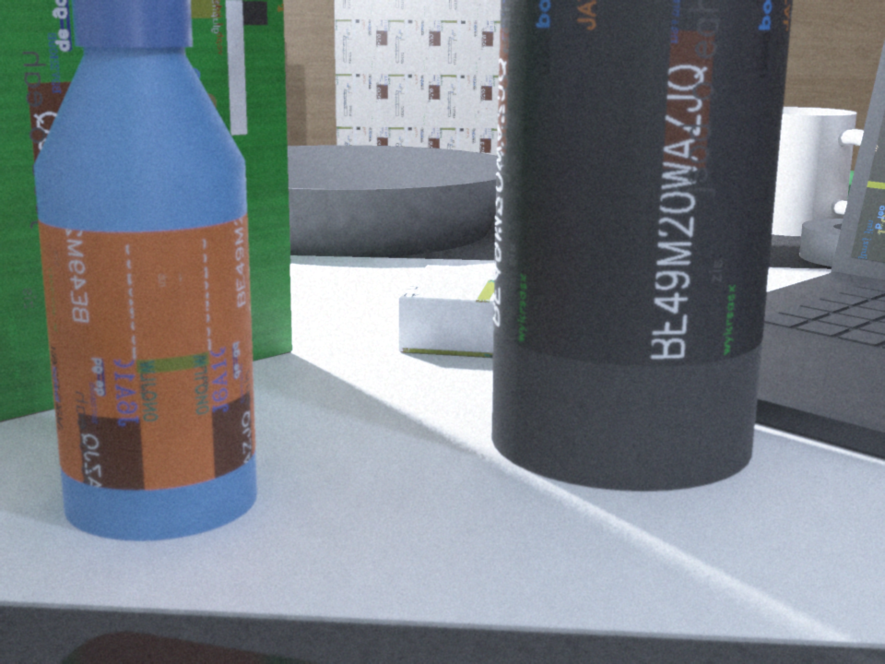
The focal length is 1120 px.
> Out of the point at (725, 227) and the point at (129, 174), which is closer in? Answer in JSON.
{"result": "point at (129, 174)"}
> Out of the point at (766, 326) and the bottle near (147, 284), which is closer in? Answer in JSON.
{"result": "bottle near (147, 284)"}
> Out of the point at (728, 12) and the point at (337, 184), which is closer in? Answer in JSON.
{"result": "point at (728, 12)"}
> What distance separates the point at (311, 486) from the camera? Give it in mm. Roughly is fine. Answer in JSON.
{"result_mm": 343}
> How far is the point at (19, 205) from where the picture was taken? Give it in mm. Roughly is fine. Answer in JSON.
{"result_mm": 383}
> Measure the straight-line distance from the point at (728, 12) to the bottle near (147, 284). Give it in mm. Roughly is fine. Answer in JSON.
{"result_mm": 173}
